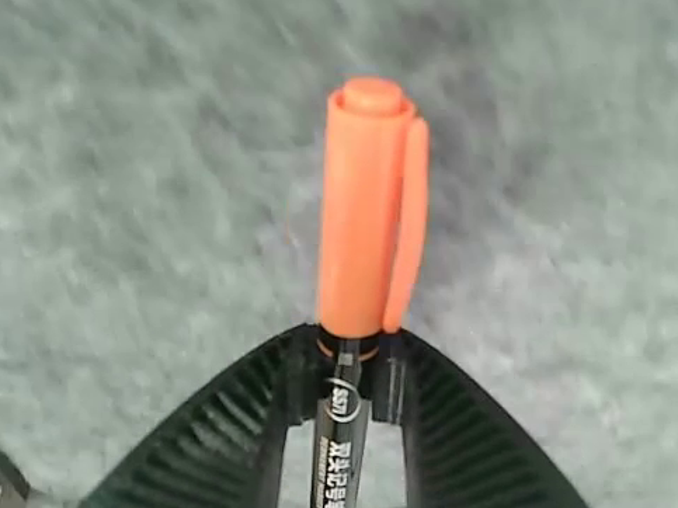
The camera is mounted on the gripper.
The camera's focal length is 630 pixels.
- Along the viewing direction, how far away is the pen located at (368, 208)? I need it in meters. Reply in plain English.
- The distance from the camera to the pen located at (368, 208) is 0.105 m.
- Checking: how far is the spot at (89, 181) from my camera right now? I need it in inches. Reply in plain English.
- From the viewpoint of this photo, the spot at (89, 181) is 5.3 in away.
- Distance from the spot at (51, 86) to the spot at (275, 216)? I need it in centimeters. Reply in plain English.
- Measured in 3D, the distance from the spot at (275, 216) to the spot at (51, 86) is 4.9 cm.
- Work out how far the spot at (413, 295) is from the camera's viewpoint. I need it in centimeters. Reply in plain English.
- In camera coordinates, the spot at (413, 295) has a depth of 15.9 cm.
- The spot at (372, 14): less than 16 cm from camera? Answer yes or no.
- yes
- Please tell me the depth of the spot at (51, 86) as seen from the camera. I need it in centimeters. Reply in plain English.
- From where the picture was taken, the spot at (51, 86) is about 12.0 cm away.
